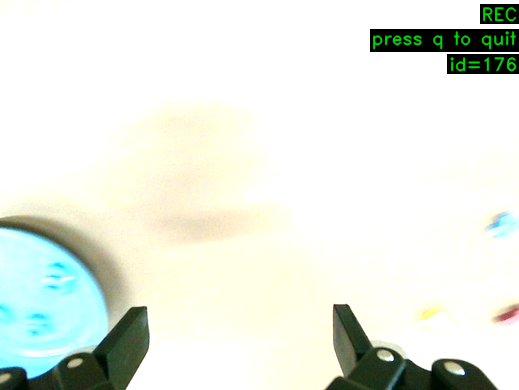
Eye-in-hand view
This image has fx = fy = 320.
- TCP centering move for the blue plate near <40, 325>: 24.4 cm left, 11.3 cm down.
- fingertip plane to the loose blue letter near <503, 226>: 15.6 cm.
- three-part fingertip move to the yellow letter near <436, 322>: 21.8 cm right, 11.1 cm down, 18.6 cm forward.
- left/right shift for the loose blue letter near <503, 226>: 26.2 cm right.
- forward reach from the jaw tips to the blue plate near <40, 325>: 18.9 cm.
